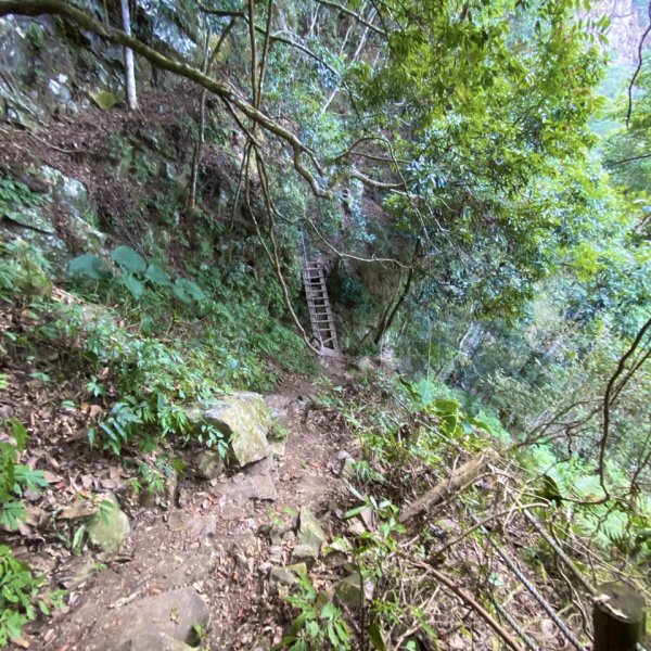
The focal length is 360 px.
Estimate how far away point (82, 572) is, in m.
1.89
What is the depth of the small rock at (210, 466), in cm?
282.8
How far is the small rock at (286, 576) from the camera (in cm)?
226.4
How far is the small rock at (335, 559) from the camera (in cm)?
249.8
